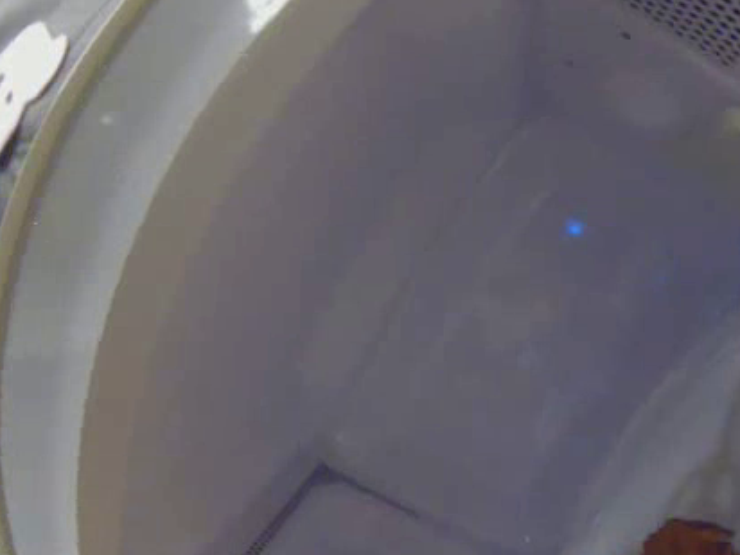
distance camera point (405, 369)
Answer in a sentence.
Measured from the camera, point (405, 369) is 39.1 cm away.

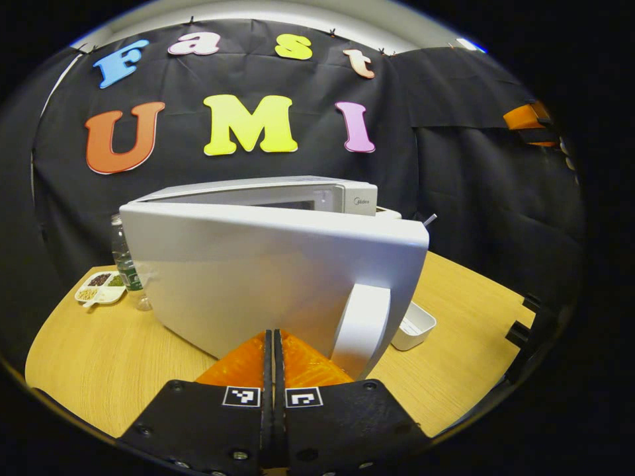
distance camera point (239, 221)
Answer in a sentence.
Measured from the camera, point (239, 221) is 12.3 cm away.

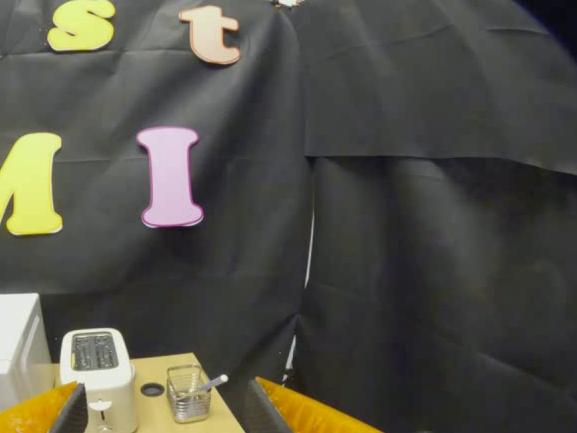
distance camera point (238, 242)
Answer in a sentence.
Measured from the camera, point (238, 242) is 90.2 cm away.

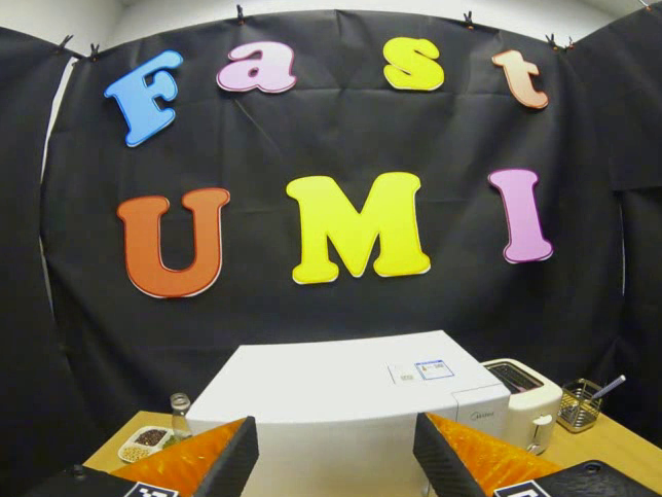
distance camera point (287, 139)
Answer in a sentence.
Measured from the camera, point (287, 139) is 78.7 cm away.

